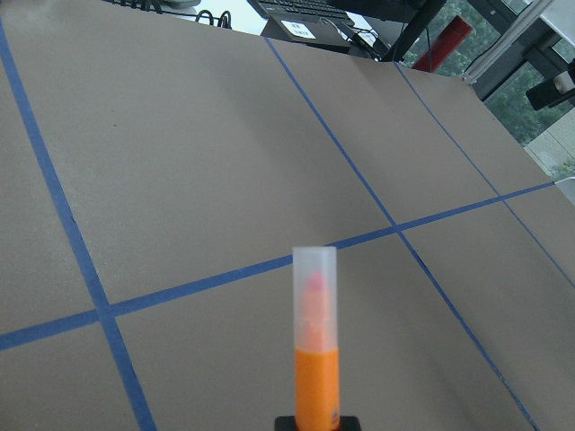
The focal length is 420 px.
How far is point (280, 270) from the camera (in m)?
0.41
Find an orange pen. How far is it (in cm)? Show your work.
Location: (317, 359)
Opposite edges: (294, 339), (337, 338)
Apparent span = √((337 - 294)² + (339 - 338)²) = 43 px
True span ≈ 1.5 cm
Distance from the camera = focal length × true span / apparent span = 420 × 1.5 / 43 = 14.7 cm
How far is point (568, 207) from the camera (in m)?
1.05
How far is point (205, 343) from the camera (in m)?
0.33
